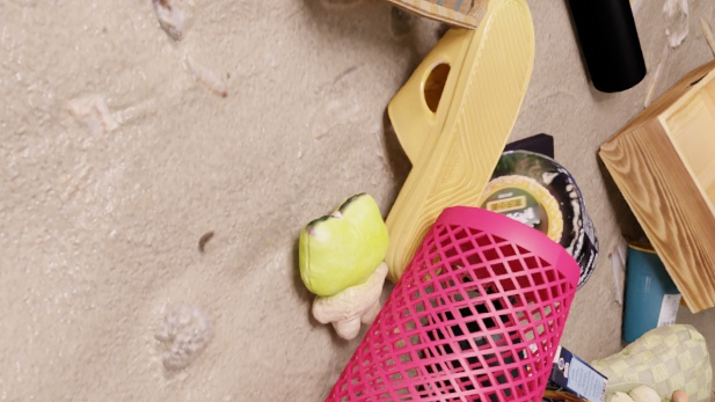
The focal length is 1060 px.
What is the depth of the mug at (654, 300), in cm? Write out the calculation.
Edges: (635, 243), (628, 344)
True size ≈ 12.4 cm
Size in pixels = √((635 - 628)² + (344 - 243)²) = 101 px
Depth = focal length × true size / size in pixels = 1060 × 12.4 / 101 = 130.1 cm
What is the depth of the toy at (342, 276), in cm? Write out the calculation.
Edges: (348, 197), (347, 341)
True size ≈ 11.3 cm
Size in pixels = √((348 - 347)² + (341 - 197)²) = 144 px
Depth = focal length × true size / size in pixels = 1060 × 11.3 / 144 = 83.2 cm
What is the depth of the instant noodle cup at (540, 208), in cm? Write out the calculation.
Edges: (495, 165), (599, 248)
True size ≈ 12.4 cm
Size in pixels = √((599 - 495)² + (248 - 165)²) = 133 px
Depth = focal length × true size / size in pixels = 1060 × 12.4 / 133 = 98.8 cm
